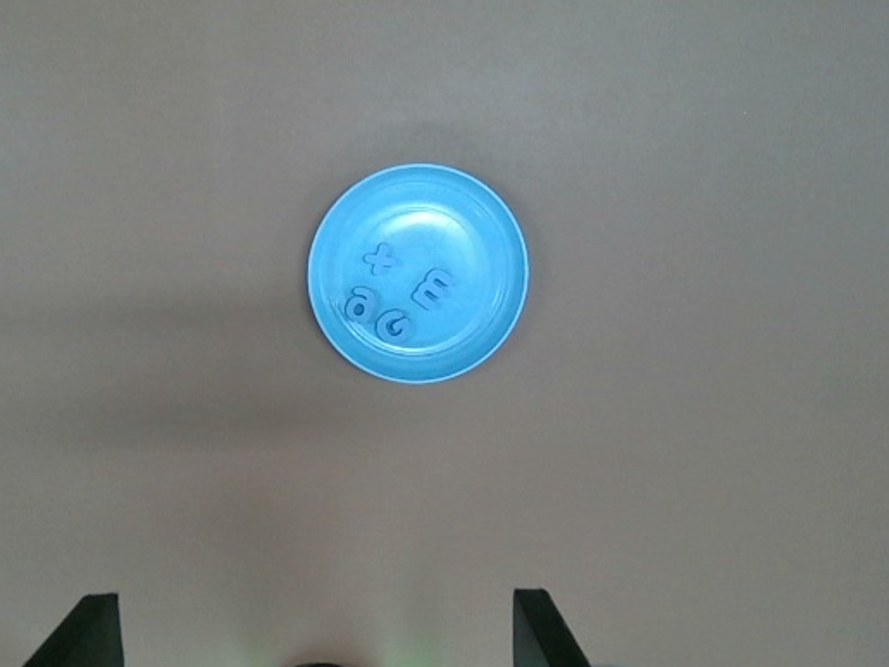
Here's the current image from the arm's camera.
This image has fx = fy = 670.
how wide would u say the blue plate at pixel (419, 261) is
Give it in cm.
19.6 cm
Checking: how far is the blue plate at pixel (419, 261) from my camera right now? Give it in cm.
61.0 cm
